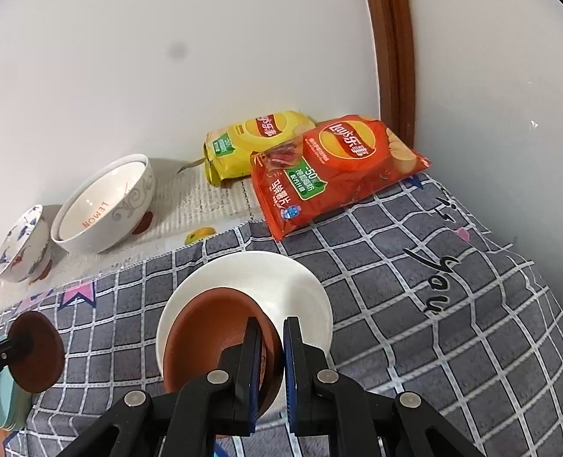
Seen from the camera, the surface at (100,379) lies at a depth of 19.6 cm.
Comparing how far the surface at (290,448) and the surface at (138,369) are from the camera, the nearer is the surface at (290,448).
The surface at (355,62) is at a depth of 41.5 cm.
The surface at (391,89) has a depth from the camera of 43.0 cm.
